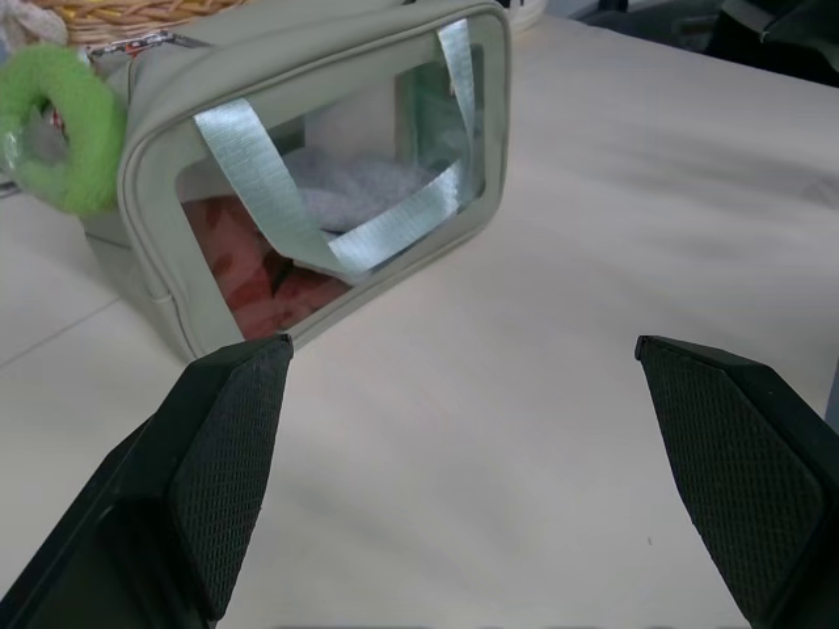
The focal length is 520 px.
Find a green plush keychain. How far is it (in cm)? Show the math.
Position in the image: (45, 75)
Opposite edges: (62, 49), (62, 210)
Size in pixels = 210 - 49 = 161 px
Actual size ≈ 6.4 cm
Depth = focal length · actual size / size in pixels = 520 · 6.4 / 161 = 20.7 cm
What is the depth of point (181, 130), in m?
0.203
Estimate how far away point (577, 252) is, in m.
0.372
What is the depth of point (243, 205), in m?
0.244
